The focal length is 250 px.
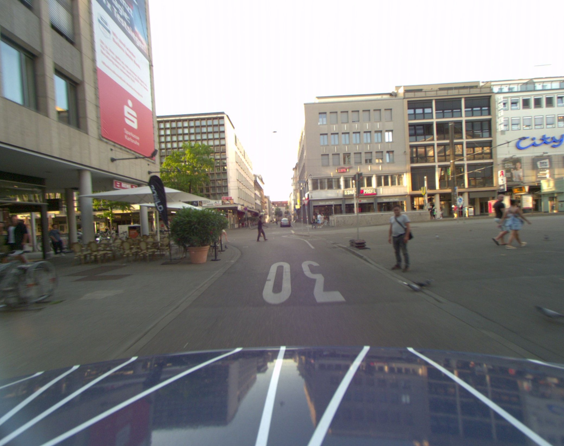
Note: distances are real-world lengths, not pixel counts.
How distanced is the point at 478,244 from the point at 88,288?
13.1 meters

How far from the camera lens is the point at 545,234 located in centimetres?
1089

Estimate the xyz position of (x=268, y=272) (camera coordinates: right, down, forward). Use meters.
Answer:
(-0.42, 1.50, 7.48)

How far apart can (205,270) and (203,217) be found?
1.73 m

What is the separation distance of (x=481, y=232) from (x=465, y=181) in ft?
99.2

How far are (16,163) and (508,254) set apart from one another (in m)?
16.3

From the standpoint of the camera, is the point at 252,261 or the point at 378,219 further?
the point at 378,219

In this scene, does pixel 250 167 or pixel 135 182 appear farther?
pixel 250 167

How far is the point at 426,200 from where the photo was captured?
1351 inches

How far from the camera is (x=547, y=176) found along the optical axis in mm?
33968

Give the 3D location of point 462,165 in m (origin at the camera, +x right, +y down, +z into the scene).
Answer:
(27.53, -8.76, 37.50)

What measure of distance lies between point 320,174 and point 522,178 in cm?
3038

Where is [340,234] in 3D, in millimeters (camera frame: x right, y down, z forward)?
(4268, 826, 18132)

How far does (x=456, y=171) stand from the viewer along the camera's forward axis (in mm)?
37644

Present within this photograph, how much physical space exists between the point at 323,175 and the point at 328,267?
31697 mm

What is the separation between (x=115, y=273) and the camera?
323 inches

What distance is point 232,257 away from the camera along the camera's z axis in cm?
1080

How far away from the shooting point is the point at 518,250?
25.7ft

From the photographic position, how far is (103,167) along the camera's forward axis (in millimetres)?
11093

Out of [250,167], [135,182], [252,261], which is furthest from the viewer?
[250,167]

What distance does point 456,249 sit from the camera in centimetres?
896

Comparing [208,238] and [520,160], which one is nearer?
[208,238]

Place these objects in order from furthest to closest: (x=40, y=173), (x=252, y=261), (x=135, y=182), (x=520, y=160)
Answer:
1. (x=520, y=160)
2. (x=135, y=182)
3. (x=40, y=173)
4. (x=252, y=261)
